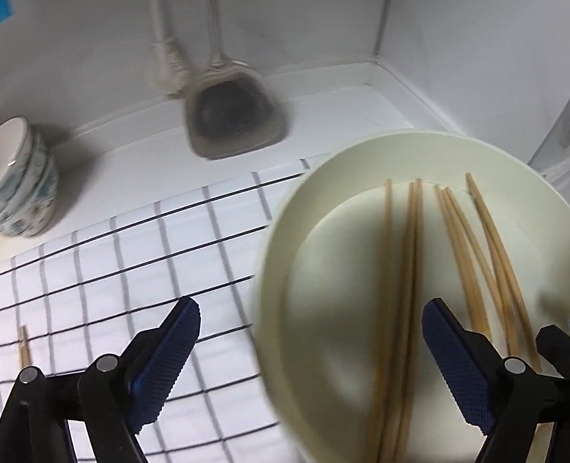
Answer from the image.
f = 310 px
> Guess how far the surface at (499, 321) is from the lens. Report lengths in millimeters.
It's about 198 mm away.
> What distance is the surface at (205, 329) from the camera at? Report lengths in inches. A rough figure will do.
About 9 in from the camera.
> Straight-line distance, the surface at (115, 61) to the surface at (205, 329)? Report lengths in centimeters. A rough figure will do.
28 cm
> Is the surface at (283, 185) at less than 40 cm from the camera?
Yes.
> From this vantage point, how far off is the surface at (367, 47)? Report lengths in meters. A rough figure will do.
0.36 m from the camera.
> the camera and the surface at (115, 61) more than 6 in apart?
Yes.
